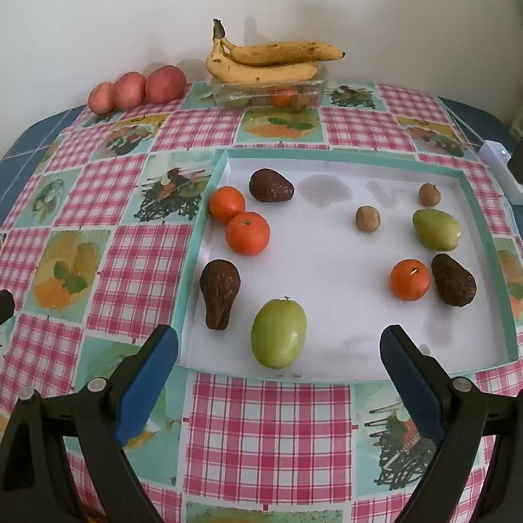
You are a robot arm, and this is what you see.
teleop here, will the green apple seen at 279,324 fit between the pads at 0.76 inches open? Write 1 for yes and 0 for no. 0
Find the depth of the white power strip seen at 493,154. I'd say 12 inches.
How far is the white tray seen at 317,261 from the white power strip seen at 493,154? Best guess: 14 inches.
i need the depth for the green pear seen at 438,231 About 9 inches from the camera.
